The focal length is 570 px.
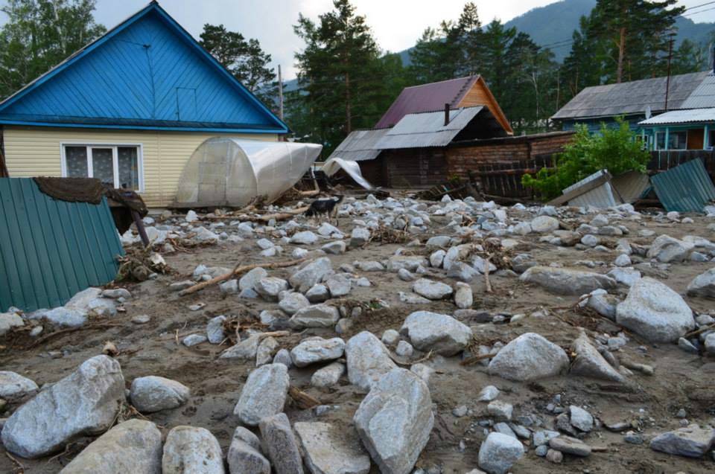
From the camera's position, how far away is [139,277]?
573cm

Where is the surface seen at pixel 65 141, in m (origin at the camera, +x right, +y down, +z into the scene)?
(-6.64, -2.17, 12.95)

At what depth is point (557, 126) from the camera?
127 feet

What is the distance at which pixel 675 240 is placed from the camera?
6109mm

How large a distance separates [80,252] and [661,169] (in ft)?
38.5

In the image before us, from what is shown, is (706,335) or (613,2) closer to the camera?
(706,335)

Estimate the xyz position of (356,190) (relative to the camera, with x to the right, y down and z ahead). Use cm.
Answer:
(-4, -158, 1912)

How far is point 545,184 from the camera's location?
1298 cm

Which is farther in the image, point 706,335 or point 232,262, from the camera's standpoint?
point 232,262

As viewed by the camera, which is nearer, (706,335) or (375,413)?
(375,413)

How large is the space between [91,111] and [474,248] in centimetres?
1080

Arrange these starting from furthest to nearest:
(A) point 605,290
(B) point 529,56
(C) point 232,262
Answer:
(B) point 529,56 → (C) point 232,262 → (A) point 605,290

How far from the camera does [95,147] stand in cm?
1330

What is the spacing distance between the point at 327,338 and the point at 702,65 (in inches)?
2538

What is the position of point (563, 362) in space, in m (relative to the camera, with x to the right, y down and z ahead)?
(1.15, 0.71, 3.19)

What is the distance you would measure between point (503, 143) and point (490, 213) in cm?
856

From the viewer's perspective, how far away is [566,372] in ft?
10.4

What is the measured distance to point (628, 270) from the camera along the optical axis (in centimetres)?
504

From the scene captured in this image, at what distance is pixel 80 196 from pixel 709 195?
11.6 meters

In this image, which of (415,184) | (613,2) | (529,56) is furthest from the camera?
(529,56)

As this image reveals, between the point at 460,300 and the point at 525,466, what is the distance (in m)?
2.15

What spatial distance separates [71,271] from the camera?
553 cm

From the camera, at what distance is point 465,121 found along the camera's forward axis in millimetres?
19828
